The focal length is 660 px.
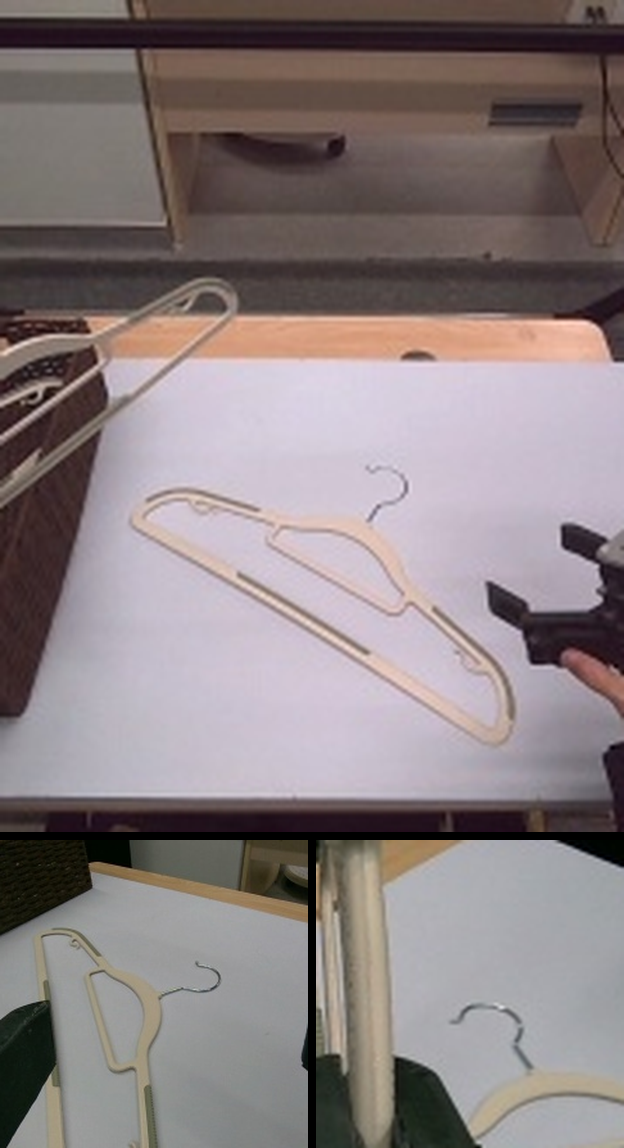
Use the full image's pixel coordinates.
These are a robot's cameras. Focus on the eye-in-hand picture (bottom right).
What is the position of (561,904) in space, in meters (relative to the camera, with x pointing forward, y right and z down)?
(0.674, 0.080, -0.081)

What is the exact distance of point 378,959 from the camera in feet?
0.30

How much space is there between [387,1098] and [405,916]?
1.744 ft

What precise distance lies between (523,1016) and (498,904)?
159 mm

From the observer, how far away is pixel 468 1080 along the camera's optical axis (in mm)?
469

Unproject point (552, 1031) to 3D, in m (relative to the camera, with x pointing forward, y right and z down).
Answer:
(0.527, 0.059, 0.030)

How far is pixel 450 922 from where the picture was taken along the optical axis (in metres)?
0.62

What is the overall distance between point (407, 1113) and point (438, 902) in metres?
0.56

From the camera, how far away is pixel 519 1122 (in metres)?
0.45

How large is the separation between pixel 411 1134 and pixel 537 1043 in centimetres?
43.1

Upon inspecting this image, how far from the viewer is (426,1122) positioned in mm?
89

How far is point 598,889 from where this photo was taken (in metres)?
0.71

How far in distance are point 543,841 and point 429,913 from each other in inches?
7.99

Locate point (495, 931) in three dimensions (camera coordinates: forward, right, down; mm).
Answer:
(620, 19, -54)

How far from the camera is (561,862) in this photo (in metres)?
0.74

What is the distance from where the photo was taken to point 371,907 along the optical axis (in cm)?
9.1

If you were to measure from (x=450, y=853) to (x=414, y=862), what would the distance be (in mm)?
40

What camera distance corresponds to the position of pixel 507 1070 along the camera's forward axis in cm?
48.4
